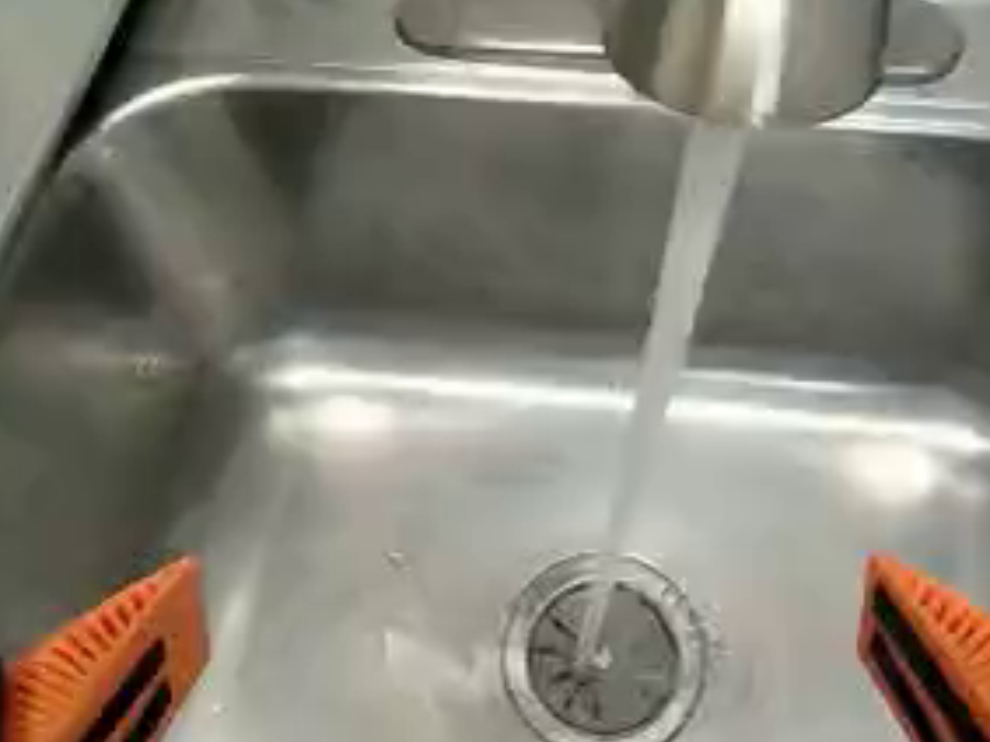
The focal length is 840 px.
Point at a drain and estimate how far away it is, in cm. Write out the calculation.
Position in the image: (613, 712)
Edges: (505, 658), (701, 658)
Span in pixels = 701 - 505 = 196 px
Real span ≈ 11.2 cm
Depth = focal length × real span / span in pixels = 840 × 11.2 / 196 = 48.0 cm
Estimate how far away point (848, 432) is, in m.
0.516
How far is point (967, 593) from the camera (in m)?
0.471
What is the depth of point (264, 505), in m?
0.509
